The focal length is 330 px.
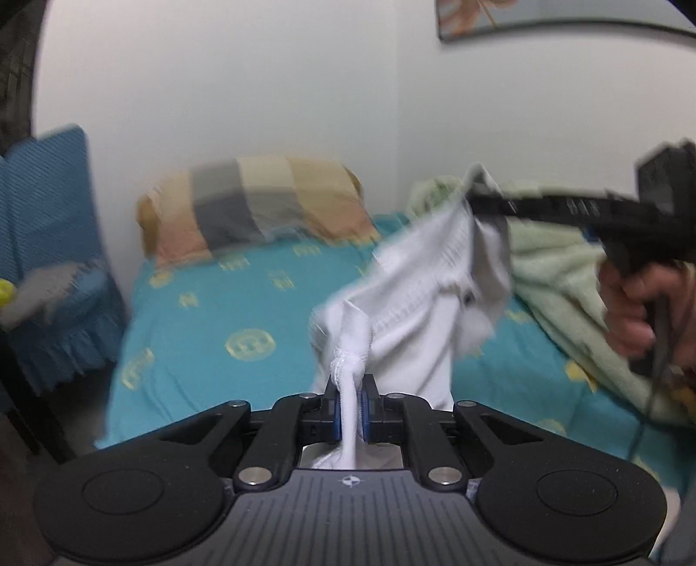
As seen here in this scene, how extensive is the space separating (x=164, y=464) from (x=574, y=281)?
57.1cm

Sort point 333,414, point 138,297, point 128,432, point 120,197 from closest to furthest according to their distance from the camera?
point 333,414
point 128,432
point 138,297
point 120,197

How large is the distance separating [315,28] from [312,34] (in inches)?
1.49

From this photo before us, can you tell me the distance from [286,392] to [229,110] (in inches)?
42.48

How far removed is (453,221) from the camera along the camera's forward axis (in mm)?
221

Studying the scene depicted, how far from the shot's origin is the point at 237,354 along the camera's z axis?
0.450m

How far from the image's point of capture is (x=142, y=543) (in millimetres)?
34

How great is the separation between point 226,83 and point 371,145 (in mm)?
685

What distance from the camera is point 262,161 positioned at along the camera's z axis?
3.263ft

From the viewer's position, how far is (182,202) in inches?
33.22

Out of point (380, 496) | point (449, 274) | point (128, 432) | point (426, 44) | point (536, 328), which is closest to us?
point (380, 496)

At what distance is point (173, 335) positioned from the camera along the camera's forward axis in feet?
1.608

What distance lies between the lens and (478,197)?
0.225m

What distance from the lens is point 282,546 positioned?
0.042 m

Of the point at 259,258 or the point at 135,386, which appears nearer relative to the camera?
the point at 135,386

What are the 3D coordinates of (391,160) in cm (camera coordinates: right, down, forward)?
(18.6, -67.0, 140.9)

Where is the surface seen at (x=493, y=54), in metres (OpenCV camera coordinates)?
(0.492, -0.867, 0.797)

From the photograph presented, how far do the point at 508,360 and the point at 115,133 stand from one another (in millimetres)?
1308

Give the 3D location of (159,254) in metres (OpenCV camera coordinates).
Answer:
(-0.560, -0.148, 0.826)

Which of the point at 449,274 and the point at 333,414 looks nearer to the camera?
the point at 333,414

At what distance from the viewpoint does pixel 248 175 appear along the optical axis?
3.089 ft

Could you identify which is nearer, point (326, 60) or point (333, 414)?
point (333, 414)

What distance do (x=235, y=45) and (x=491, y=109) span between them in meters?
0.969
